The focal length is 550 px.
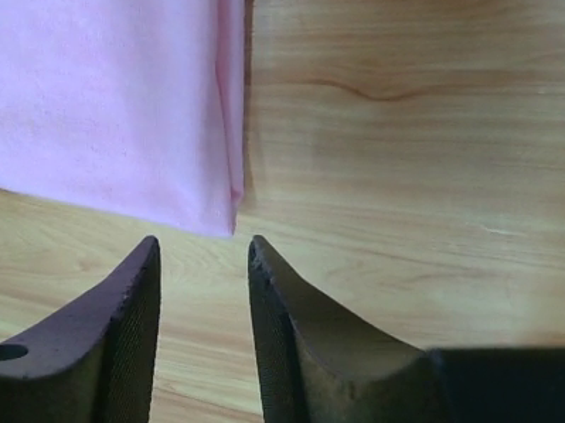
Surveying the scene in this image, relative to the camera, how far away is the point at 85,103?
0.163 meters

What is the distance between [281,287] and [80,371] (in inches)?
2.03

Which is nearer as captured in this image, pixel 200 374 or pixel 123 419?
pixel 123 419

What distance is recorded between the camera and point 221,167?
0.542ft

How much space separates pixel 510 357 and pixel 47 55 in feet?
0.508

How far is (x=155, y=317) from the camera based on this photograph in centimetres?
12.4

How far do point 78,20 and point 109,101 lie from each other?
2.6 centimetres

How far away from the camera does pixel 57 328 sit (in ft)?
0.269

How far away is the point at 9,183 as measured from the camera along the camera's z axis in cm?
19.2

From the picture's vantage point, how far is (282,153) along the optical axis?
0.166 m

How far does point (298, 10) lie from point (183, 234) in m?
0.098

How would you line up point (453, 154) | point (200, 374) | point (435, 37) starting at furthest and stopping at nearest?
point (200, 374) → point (453, 154) → point (435, 37)

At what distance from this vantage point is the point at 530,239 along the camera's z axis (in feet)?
0.541

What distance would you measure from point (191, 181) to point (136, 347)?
0.081 m

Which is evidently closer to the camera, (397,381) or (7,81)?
(397,381)

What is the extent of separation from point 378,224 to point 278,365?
0.303ft

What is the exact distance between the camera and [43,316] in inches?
10.85

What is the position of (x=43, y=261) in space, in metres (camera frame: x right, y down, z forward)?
(-0.110, 0.023, 0.242)

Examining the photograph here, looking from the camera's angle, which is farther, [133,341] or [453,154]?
[453,154]

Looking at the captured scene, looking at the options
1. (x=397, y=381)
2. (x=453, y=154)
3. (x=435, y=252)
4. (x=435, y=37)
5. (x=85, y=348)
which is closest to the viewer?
(x=397, y=381)

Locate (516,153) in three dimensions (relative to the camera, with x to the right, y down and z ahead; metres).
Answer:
(0.059, -0.015, 0.148)

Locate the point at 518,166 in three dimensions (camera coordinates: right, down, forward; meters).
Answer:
(0.061, -0.012, 0.150)

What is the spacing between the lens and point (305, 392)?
0.066m
